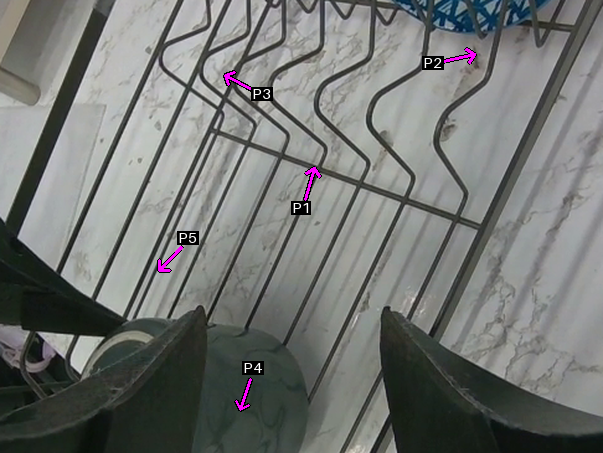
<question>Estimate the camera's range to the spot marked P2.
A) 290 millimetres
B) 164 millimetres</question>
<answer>A</answer>
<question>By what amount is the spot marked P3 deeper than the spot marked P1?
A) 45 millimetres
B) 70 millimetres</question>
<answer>B</answer>
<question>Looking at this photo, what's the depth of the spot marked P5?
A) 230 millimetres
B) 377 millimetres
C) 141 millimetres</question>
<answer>B</answer>
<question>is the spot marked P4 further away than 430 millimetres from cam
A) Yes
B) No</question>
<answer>B</answer>
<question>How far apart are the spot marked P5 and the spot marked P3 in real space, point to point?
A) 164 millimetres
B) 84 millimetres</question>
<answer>A</answer>
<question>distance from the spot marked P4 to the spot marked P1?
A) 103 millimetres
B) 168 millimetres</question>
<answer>B</answer>
